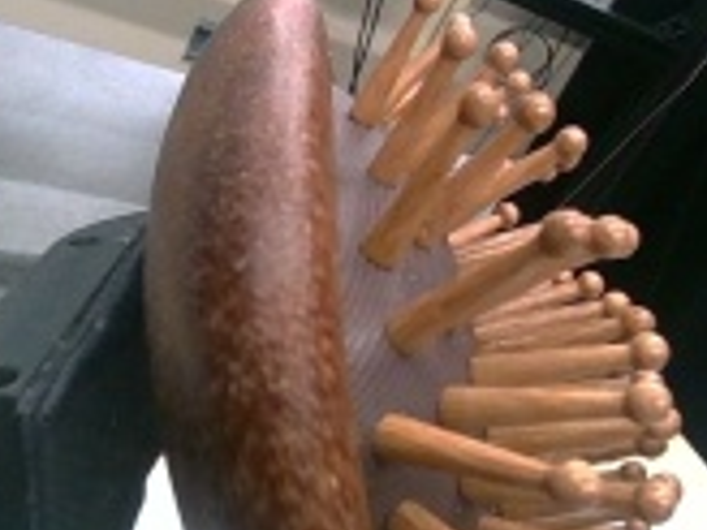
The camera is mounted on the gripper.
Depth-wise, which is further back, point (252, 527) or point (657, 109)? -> Point (657, 109)
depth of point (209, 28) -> About 1.373 m
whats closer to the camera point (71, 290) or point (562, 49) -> Point (71, 290)
